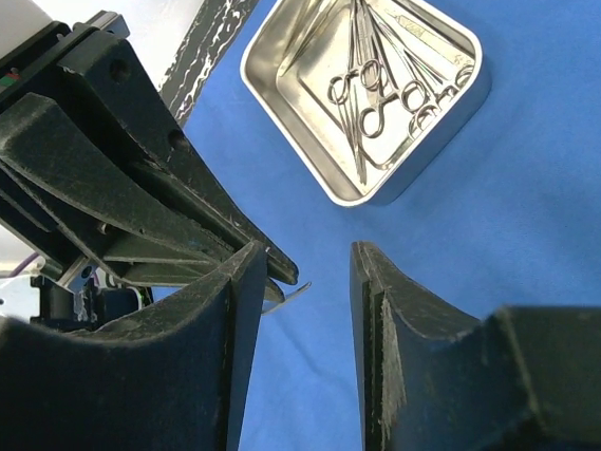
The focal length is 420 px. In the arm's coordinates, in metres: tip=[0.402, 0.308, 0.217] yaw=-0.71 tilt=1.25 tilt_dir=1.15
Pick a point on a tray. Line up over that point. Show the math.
Tray: at (297, 52)
Going straight down, the gripper lands at: (484, 280)
Offset right in the image ≈ -0.170 m
Offset up in the image ≈ 0.252 m
Image right, in the arm's axes = (cos(yaw), sin(yaw)) = (cos(-0.71), sin(-0.71)) = (0.758, -0.652)
Image up, in the arm's axes = (-sin(yaw), cos(yaw)) = (0.652, 0.758)
Move = offset right × image right + offset up × image up = -0.170 × (0.758, -0.652) + 0.252 × (0.652, 0.758) = (0.035, 0.302) m
New position = tip + move = (0.402, 0.308) + (0.035, 0.302) = (0.437, 0.610) m
Distance to move = √(0.035² + 0.302²) = 0.304 m
Lined up before moving (within 0.02 m)? 0.304 ≥ 0.02, so no
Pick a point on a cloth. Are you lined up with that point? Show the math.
Cloth: at (538, 208)
Going straight down, the gripper lands at: (484, 280)
Offset right in the image ≈ 0.042 m
Offset up in the image ≈ 0.045 m
Image right, in the arm's axes = (cos(yaw), sin(yaw)) = (cos(-0.71), sin(-0.71)) = (0.758, -0.652)
Image up, in the arm's axes = (-sin(yaw), cos(yaw)) = (0.652, 0.758)
Move = offset right × image right + offset up × image up = 0.042 × (0.758, -0.652) + 0.045 × (0.652, 0.758) = (0.061, 0.007) m
New position = tip + move = (0.402, 0.308) + (0.061, 0.007) = (0.463, 0.315) m
Distance to move = √(0.061² + 0.007²) = 0.061 m
Lined up (within 0.02 m)? 0.061 ≥ 0.02, so no
